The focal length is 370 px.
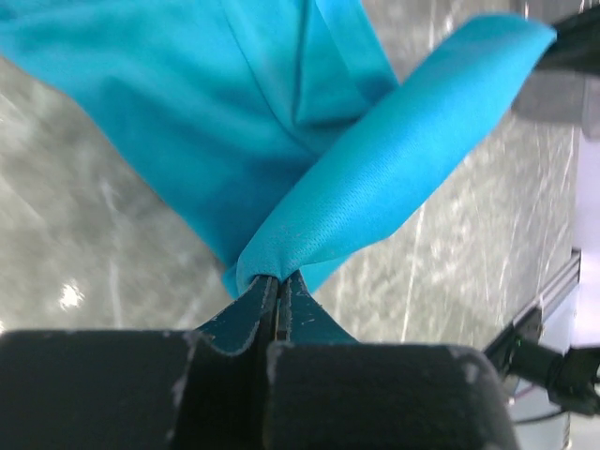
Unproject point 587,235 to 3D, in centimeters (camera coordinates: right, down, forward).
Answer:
(55.0, 1.6, 69.1)

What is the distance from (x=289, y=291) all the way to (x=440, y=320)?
15.23 inches

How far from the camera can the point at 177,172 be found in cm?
21.8

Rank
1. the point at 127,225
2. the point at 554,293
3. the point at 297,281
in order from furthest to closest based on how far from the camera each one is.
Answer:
the point at 554,293 → the point at 127,225 → the point at 297,281

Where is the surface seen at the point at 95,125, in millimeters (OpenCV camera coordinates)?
(-109, -55, 195)

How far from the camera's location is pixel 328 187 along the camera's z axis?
13.9 centimetres

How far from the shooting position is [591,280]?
0.721 metres

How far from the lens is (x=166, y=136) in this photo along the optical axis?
0.210 metres

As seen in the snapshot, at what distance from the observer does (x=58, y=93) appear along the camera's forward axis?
18.3 cm

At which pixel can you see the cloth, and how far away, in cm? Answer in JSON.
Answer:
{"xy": [309, 141], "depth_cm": 25.4}

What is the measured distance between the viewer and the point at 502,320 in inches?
21.77

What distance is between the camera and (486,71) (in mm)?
172

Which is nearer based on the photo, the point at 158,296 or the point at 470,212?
the point at 158,296

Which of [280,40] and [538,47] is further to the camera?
[280,40]

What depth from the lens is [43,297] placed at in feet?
0.638

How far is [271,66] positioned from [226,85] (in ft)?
0.113

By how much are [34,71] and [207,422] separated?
0.653 ft

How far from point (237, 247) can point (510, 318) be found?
51.4cm
